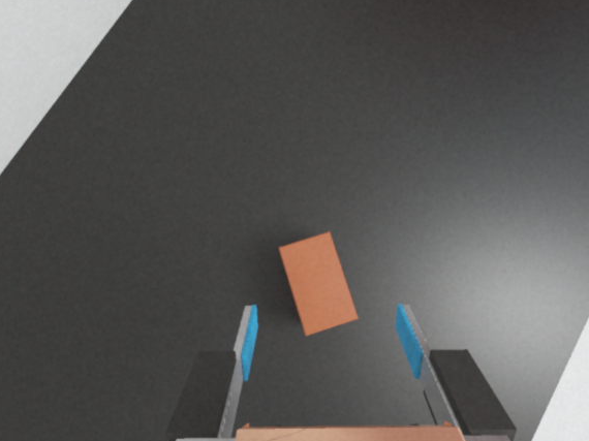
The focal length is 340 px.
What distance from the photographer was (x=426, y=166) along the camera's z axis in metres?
0.316

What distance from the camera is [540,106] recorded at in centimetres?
32.2

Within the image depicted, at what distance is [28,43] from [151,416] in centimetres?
121.2

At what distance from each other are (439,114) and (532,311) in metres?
0.197

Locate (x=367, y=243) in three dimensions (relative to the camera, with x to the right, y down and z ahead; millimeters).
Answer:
(66, 21, 306)

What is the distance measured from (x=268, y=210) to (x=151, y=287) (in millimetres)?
122

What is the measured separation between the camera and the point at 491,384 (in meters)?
0.285

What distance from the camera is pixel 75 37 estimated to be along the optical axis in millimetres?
1048

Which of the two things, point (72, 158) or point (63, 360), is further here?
point (72, 158)

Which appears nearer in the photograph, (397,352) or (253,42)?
(397,352)

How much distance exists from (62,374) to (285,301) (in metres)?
0.196

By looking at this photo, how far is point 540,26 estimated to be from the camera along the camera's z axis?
1.099 feet

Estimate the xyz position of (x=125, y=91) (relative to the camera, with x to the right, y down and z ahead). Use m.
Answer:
(-0.159, -0.122, 0.334)

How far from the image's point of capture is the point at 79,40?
104.6cm

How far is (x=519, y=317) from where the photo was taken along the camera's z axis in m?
0.293

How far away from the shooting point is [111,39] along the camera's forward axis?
0.343 meters

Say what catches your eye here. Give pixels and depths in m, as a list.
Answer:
- box (317,283): 0.249 m
